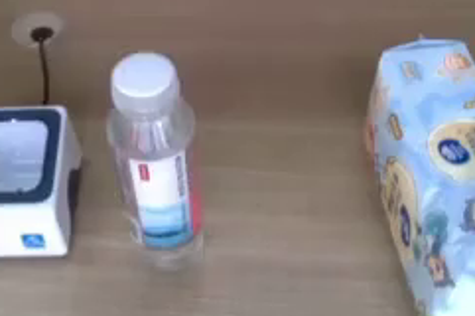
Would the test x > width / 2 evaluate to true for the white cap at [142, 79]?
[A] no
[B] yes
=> A
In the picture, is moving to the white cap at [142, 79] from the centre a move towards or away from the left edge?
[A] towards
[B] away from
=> A
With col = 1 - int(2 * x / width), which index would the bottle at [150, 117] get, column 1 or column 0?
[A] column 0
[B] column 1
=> B
